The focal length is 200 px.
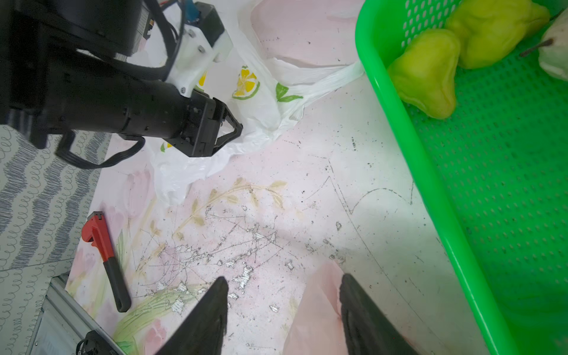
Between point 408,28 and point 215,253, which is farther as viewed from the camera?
point 215,253

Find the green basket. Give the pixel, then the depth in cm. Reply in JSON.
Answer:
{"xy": [431, 172], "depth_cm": 16.3}

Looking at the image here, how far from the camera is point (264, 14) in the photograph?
381 mm

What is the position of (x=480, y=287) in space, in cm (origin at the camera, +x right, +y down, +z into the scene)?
(14.2, 7.6, 14.1)

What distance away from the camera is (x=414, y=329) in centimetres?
22.7

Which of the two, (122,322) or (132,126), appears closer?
(132,126)

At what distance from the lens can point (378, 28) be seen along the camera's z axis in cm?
21.6

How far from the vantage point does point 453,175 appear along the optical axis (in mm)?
233

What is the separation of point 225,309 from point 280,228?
0.697ft

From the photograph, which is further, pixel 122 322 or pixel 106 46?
pixel 122 322

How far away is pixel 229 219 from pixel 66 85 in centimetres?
24.9

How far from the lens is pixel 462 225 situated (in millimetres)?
223

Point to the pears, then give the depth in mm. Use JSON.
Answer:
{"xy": [426, 73], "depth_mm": 207}

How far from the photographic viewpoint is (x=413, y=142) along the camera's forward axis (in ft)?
0.560

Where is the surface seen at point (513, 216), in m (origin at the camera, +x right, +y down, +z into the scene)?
(0.245, 0.042, 0.209)

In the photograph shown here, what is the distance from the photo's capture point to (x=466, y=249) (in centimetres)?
14.7

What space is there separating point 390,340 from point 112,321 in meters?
0.565

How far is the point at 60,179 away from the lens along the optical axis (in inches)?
18.95

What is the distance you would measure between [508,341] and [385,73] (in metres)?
0.209
